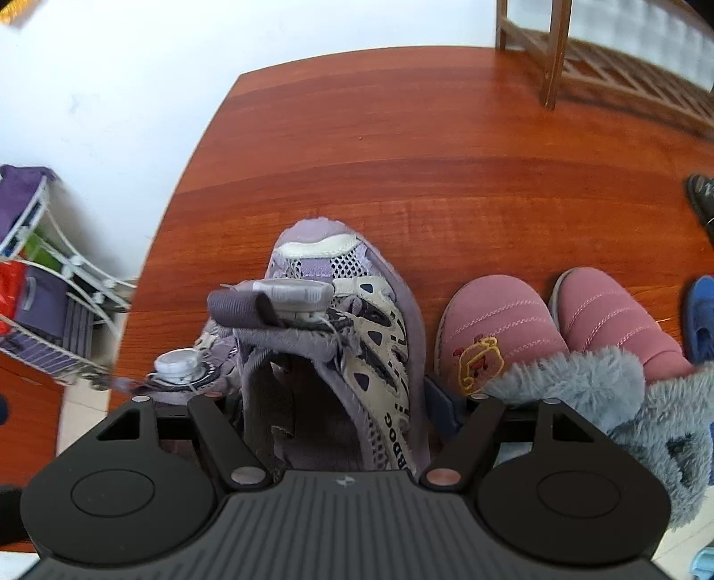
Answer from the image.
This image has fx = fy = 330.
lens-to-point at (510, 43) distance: 0.423m
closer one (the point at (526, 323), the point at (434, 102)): the point at (526, 323)
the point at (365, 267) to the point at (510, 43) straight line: 0.610m
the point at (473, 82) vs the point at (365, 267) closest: the point at (365, 267)
